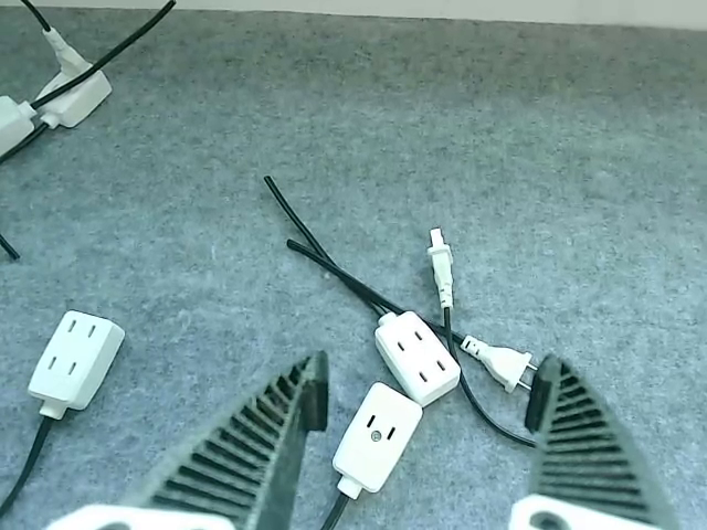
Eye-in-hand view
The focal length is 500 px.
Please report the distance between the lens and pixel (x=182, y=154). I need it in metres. 0.347
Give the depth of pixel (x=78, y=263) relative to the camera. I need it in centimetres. 30.3
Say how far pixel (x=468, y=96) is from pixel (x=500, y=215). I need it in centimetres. 11.3
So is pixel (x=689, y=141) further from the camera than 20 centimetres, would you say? yes
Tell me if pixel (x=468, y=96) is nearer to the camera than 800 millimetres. yes
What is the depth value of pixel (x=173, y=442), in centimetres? 26.0
